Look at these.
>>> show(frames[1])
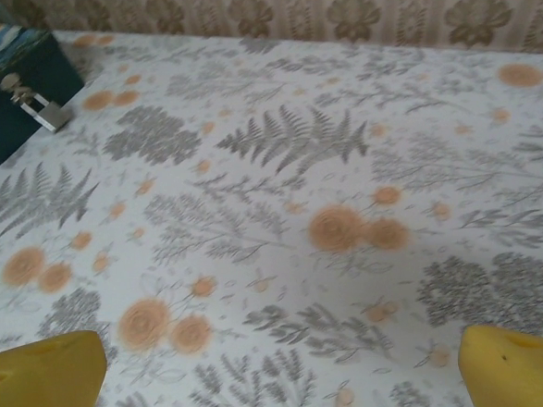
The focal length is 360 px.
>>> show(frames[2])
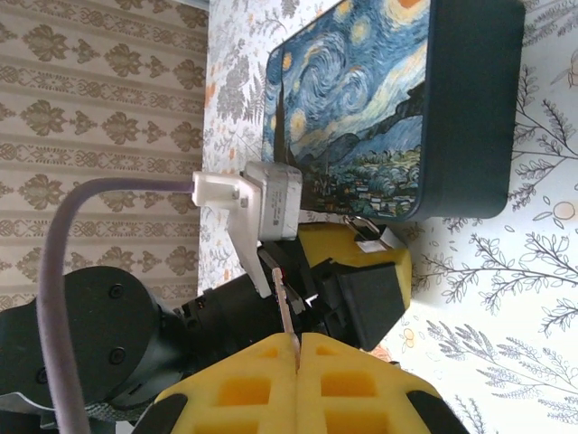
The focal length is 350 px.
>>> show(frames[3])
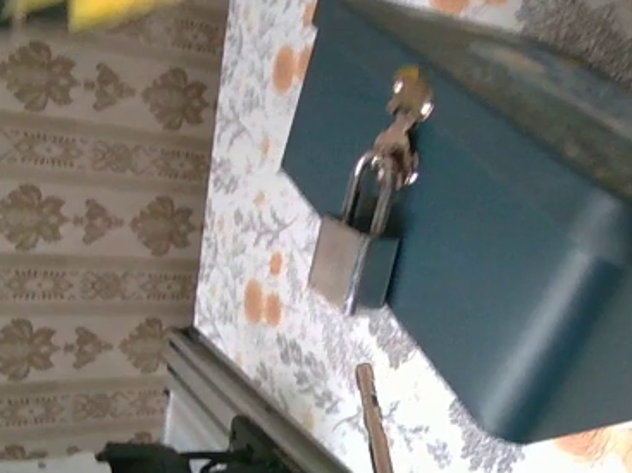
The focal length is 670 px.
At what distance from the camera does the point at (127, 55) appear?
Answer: That's 73 cm.
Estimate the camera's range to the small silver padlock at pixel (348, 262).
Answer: The small silver padlock at pixel (348, 262) sits about 21 cm away.
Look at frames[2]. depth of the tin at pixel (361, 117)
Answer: About 19 cm.
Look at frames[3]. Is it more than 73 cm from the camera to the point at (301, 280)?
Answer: no
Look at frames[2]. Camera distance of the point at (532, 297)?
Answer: It's 18 cm away.
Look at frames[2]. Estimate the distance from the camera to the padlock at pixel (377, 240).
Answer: The depth is 25 cm.
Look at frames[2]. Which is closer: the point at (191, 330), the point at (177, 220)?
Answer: Going with the point at (191, 330).
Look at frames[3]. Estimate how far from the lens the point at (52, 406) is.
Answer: It's 76 cm away.
